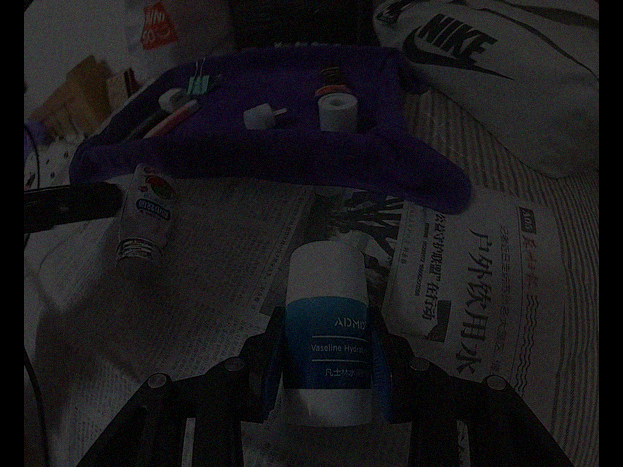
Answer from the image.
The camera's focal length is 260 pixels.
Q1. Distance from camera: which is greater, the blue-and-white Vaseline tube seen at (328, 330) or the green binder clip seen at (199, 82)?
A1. green binder clip

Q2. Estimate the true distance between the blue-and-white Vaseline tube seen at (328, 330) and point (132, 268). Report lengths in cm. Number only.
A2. 12.5

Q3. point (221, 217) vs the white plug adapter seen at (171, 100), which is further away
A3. white plug adapter seen at (171, 100)

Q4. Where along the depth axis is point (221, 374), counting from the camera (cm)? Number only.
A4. 7.1

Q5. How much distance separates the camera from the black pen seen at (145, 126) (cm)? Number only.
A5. 25.0

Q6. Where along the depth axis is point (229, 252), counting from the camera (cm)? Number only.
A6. 15.4

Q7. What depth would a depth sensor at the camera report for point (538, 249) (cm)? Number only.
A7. 12.0

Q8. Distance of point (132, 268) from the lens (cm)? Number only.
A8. 13.3

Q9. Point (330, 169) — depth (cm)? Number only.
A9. 16.3

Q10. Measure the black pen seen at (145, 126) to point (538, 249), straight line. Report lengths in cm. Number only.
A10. 39.4

